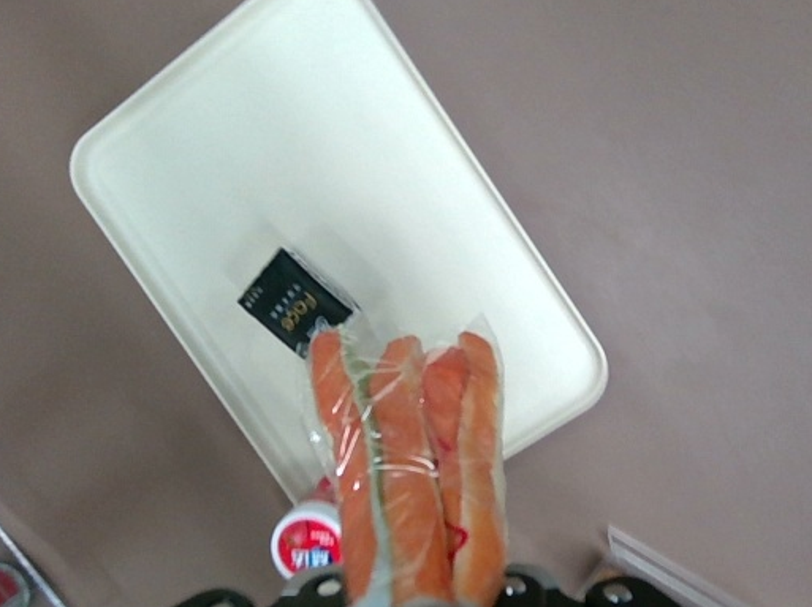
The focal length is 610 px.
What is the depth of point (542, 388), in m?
0.456
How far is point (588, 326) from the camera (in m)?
0.450
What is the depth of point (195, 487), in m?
0.495
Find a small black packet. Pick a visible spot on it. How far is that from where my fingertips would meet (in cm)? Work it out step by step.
Where the fingertips would meet: pixel (427, 534), depth ≈ 15.5 cm
Small black packet: pixel (288, 299), depth ≈ 43.7 cm
Ahead = object depth - fingertip depth = 43.7 - 15.5 = 28.2 cm
Right of the fingertips ≈ -11.7 cm
Down from the fingertips ≈ -7.1 cm
Total distance = √(ahead² + right² + down²) = √(28.2² + (-11.7)² + (-7.1)²) = 31.3 cm
